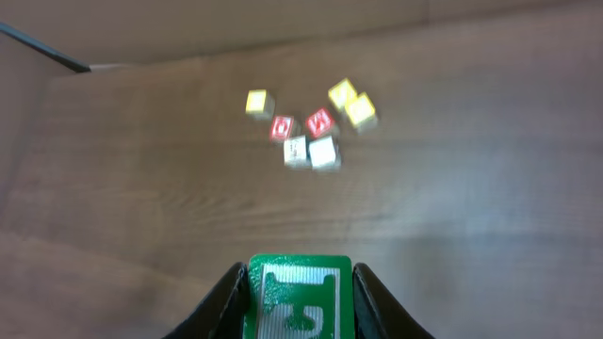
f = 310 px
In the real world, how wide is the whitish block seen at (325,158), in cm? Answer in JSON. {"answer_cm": 3.5}
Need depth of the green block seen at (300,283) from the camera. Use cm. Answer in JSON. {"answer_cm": 8.8}
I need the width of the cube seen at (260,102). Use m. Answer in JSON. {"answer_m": 0.040}
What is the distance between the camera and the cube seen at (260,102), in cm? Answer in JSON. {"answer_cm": 43.5}
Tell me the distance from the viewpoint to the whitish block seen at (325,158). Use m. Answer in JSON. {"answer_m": 0.372}
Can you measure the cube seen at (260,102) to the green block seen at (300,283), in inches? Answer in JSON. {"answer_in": 14.7}
